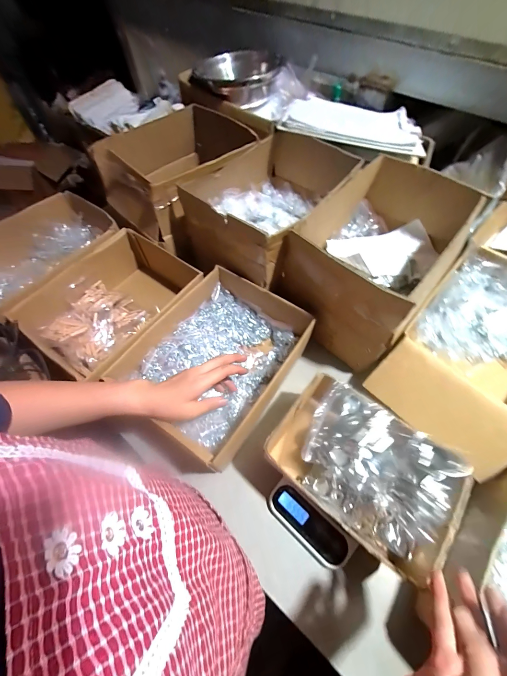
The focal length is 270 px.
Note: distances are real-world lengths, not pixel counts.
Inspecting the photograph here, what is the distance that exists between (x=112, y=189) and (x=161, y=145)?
7.19 inches

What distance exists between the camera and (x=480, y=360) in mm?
575

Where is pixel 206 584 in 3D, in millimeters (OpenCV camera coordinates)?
(-49, 255, 281)

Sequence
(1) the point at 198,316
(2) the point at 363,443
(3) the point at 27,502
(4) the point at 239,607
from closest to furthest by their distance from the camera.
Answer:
(3) the point at 27,502 → (4) the point at 239,607 → (2) the point at 363,443 → (1) the point at 198,316

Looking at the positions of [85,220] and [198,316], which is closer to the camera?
[198,316]

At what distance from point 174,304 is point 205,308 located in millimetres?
89

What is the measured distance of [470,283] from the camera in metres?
0.566

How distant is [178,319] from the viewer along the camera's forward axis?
534mm

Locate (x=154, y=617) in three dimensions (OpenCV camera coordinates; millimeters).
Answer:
(-73, 206, 201)

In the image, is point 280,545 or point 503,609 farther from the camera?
point 280,545

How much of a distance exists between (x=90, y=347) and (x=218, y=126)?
0.616 metres

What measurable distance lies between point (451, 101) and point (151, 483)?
3.332 feet

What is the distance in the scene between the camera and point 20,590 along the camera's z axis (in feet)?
0.495

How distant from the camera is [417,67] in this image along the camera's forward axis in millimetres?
621

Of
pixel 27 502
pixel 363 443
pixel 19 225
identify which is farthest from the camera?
pixel 19 225

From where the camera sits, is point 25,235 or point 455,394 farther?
point 25,235

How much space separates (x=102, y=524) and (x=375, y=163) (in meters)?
0.691

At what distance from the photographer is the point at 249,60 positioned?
2.400ft

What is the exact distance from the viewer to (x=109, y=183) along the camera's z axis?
638 mm

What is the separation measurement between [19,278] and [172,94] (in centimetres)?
91.1

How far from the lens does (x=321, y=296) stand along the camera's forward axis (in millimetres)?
514

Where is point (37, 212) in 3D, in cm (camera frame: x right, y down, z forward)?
(-53.6, -31.1, 67.4)

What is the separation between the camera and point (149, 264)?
0.700 meters
